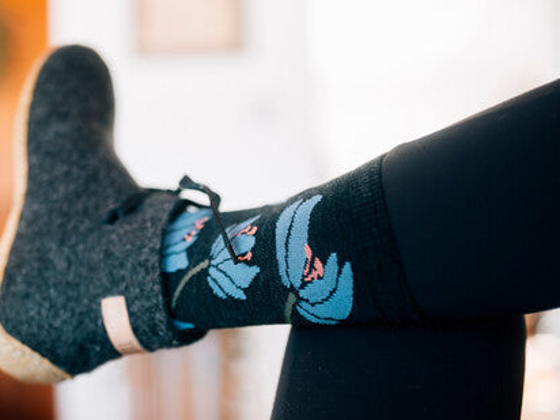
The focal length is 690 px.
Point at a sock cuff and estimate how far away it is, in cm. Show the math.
Pixel: (375, 242)
Opposite edges: (354, 170), (400, 321)
Size in pixels = √((400 - 354)² + (321 - 170)²) = 158 px
True size ≈ 10.2 cm
Distance from the camera = focal length × true size / size in pixels = 690 × 10.2 / 158 = 44.5 cm
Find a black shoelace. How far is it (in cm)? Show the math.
Pixel: (178, 190)
Opposite edges: (112, 208), (220, 214)
Size in pixels = √((220 - 112)² + (214 - 208)²) = 108 px
True size ≈ 9.5 cm
Distance from the camera = focal length × true size / size in pixels = 690 × 9.5 / 108 = 60.7 cm
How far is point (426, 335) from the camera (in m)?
0.48
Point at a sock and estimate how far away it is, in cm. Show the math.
Pixel: (290, 260)
Opposite edges: (165, 276), (396, 249)
Size in pixels = √((396 - 165)² + (276 - 249)²) = 233 px
True size ≈ 16.2 cm
Distance from the camera = focal length × true size / size in pixels = 690 × 16.2 / 233 = 48.0 cm
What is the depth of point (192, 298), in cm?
52.9
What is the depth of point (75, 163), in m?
0.66
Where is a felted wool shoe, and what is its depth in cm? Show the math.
Pixel: (75, 237)
Opposite edges: (72, 46), (78, 373)
Size in pixels = √((78 - 72)² + (373 - 46)²) = 327 px
True size ≈ 29.1 cm
Distance from the camera = focal length × true size / size in pixels = 690 × 29.1 / 327 = 61.4 cm
